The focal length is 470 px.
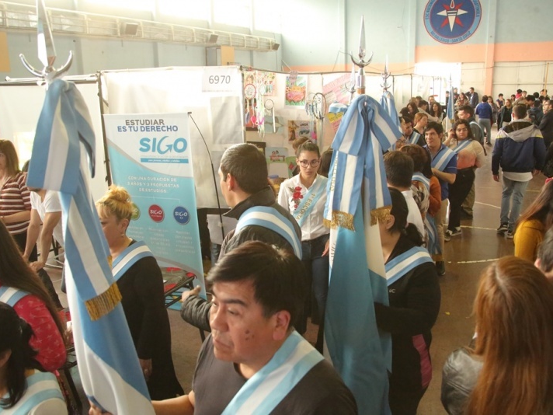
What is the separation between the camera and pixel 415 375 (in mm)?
2113

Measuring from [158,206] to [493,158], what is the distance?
14.1 feet

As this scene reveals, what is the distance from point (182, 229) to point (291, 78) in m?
2.57

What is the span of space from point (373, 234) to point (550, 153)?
6202mm

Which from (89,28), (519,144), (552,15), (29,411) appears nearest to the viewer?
(29,411)

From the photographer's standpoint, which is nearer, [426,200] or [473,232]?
[426,200]

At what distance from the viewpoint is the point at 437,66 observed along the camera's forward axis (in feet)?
61.0

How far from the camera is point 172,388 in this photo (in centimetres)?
250

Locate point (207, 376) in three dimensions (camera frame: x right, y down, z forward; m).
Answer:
(-0.21, 0.51, 1.42)

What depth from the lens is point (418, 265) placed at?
2043mm

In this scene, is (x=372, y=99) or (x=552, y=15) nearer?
(x=372, y=99)

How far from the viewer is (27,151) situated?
17.0 ft

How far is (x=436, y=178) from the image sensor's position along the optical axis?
4.62 m

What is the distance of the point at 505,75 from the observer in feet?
58.6

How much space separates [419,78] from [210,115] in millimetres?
8969

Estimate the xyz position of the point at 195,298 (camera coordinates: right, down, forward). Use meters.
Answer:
(-0.33, 0.37, 1.89)

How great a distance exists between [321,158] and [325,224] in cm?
179

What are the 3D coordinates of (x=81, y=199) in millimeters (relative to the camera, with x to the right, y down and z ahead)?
(-603, -25, 1455)

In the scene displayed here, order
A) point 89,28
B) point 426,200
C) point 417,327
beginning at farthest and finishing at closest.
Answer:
1. point 89,28
2. point 426,200
3. point 417,327

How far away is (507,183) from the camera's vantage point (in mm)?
5951

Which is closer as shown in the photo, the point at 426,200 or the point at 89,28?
the point at 426,200

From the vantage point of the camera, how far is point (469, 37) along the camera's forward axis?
59.0ft

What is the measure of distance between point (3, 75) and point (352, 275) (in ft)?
32.4
